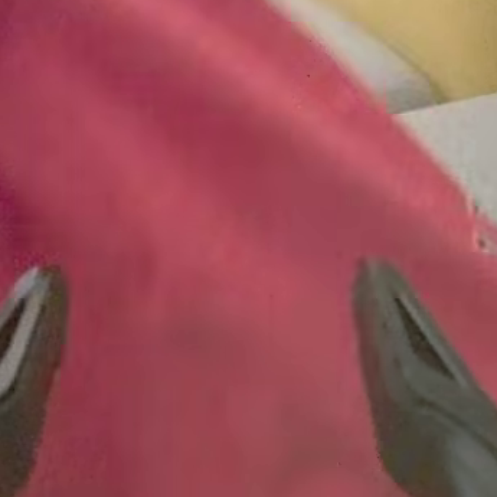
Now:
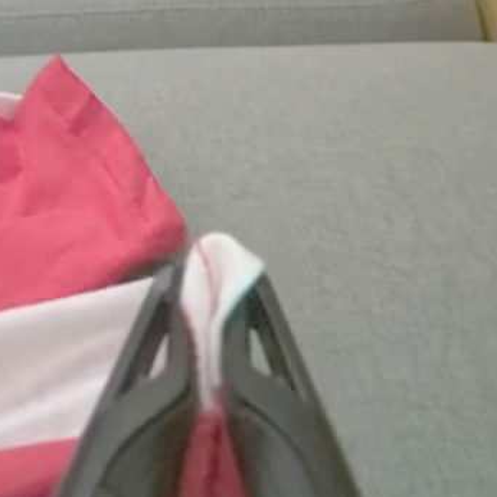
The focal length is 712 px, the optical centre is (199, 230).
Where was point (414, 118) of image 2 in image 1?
[426, 146]
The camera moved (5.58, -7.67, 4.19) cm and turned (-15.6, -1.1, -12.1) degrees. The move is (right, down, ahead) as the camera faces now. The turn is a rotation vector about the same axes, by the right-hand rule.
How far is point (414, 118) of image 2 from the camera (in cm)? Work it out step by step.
Match in image 1: (426, 146)
Lens distortion: small
With the camera's turn undone = (426, 146) rotated by (15.6, 1.1, 12.1) degrees = (491, -6)
Disparity in y = -6 − 118 = -124 px
Pixels from centre = -6 − 230 = -236 px
Depth = (focal length × move down − pixels from centre × move ahead) ÷ disparity = (712 × (-7.67) − (-236) × 4.19) ÷ (-124) = (-5461.04 − (-988.84)) ÷ (-124) = -4472.2 ÷ (-124) = 36.1 cm
